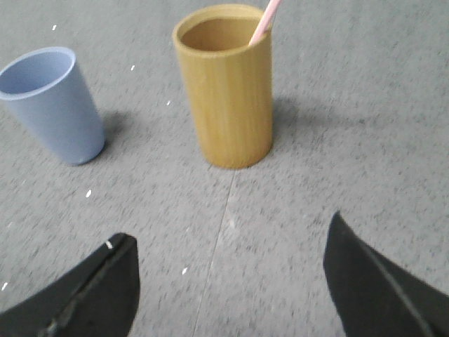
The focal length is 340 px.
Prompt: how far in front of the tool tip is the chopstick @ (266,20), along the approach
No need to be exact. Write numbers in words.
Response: eighteen centimetres

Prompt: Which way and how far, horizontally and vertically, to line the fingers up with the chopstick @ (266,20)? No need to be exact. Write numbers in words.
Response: right three centimetres; up eight centimetres

